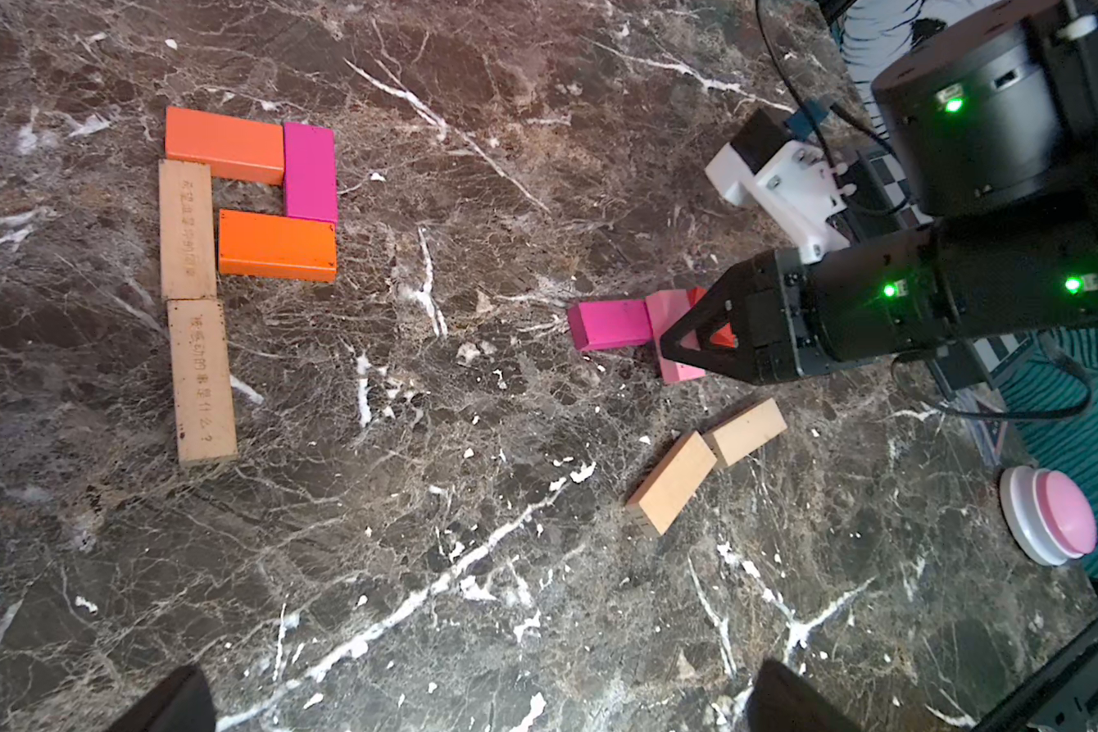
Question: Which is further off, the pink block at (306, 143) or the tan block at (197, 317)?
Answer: pink block

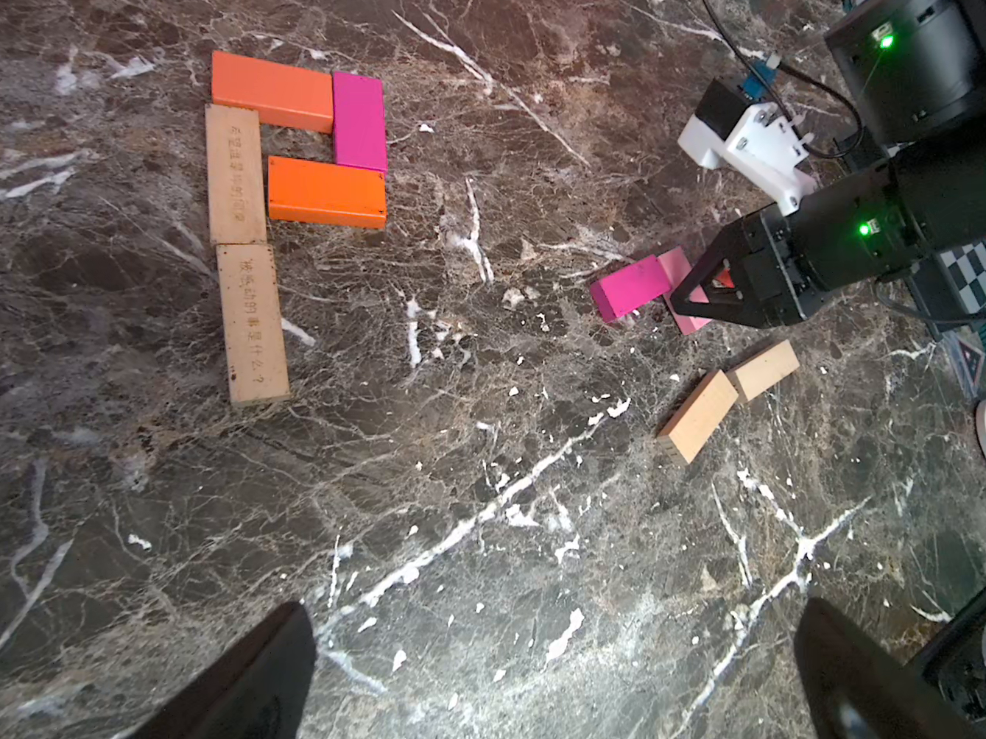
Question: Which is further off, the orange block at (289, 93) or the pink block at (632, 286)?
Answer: pink block

